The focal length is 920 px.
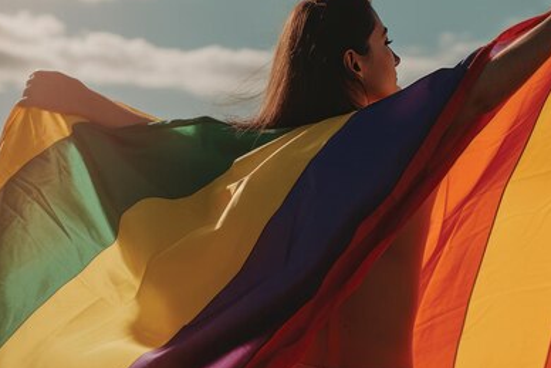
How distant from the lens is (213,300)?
2665 mm

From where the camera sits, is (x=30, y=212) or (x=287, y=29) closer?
(x=287, y=29)

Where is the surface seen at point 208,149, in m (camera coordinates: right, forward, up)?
(-0.24, 3.32, 0.12)

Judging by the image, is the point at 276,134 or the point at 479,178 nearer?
the point at 276,134

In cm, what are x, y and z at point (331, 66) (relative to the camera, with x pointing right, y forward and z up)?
(17, 280, 36)

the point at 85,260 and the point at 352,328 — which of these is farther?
the point at 85,260

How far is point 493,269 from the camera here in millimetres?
3970

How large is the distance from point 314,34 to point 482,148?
42.6 inches

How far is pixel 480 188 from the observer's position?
3731 millimetres

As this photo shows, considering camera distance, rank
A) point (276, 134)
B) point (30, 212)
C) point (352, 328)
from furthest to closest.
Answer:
point (30, 212) > point (276, 134) > point (352, 328)

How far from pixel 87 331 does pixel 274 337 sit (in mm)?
855

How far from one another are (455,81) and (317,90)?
1.52 ft

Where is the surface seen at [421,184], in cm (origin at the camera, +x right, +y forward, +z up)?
(41, 261, 0)

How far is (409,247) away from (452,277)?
1329 millimetres

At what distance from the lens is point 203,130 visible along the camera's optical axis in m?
3.42

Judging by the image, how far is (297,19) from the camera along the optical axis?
2.89 metres

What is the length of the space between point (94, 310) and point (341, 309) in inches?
39.1

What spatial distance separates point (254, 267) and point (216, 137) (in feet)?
2.74

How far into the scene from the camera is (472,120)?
2.62m

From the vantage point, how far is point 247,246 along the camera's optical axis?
8.78ft

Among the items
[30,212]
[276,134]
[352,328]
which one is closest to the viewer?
[352,328]

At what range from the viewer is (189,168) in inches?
130

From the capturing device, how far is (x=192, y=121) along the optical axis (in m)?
3.50
